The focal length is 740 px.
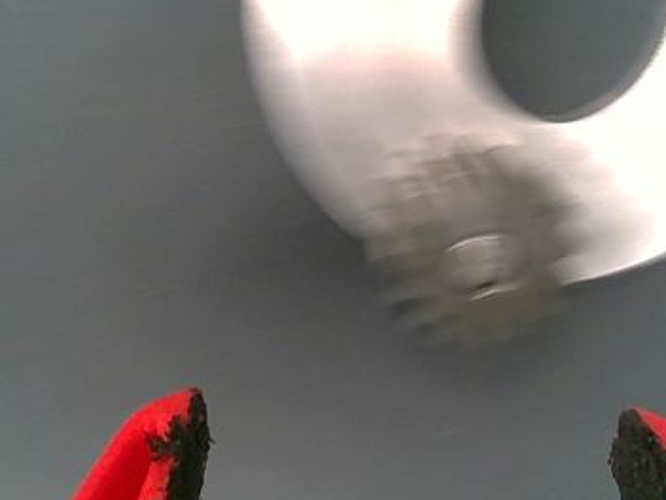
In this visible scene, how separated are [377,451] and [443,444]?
20 mm

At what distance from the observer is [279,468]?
0.221m

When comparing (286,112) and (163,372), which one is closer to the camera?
(286,112)

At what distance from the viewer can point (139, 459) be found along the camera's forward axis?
0.273 feet

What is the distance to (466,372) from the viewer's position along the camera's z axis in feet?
0.687

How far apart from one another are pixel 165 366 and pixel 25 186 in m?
0.061

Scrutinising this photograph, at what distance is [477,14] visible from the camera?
166 millimetres

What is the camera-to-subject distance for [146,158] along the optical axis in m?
0.180

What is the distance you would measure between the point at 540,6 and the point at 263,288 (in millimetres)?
97

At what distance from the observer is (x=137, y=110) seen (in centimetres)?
17.5

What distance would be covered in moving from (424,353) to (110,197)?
3.69 inches

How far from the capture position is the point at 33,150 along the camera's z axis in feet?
0.582

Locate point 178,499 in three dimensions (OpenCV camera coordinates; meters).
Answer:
(-0.017, 0.027, 0.079)

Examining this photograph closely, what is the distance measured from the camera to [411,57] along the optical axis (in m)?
0.168

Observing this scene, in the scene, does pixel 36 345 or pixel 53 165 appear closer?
pixel 53 165

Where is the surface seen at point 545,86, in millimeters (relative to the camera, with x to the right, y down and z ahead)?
(51, -39, 175)

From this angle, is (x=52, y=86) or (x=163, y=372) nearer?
(x=52, y=86)

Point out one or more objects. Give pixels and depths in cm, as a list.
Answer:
- seated gear (472, 252): 18.7 cm
